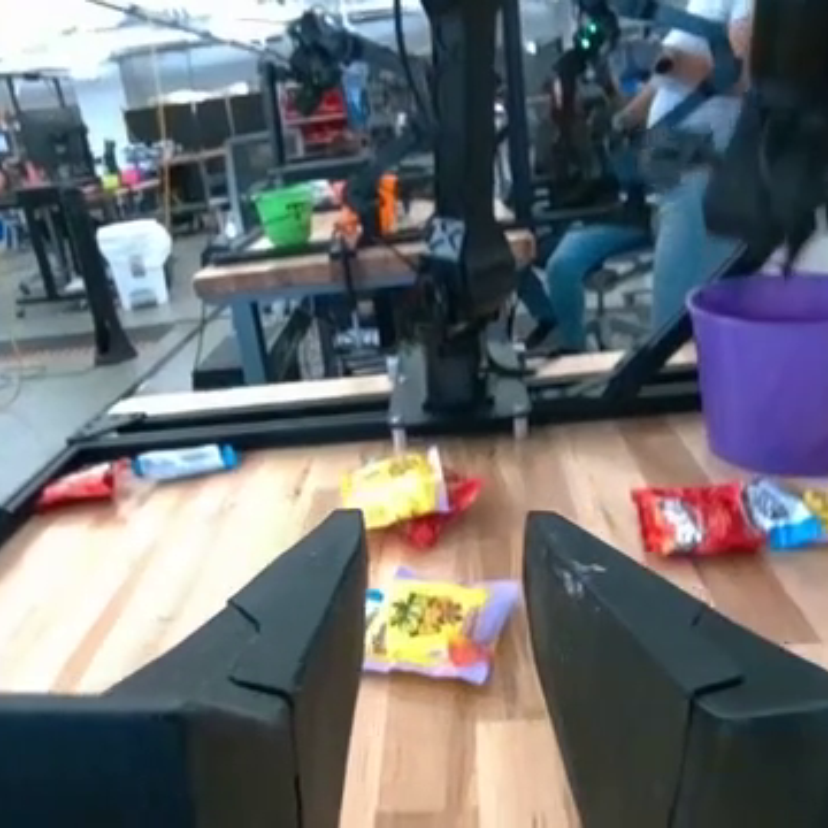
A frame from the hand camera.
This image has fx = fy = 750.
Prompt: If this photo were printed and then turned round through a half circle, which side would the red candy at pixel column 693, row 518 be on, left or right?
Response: Left

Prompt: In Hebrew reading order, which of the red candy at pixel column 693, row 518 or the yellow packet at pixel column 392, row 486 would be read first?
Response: The red candy

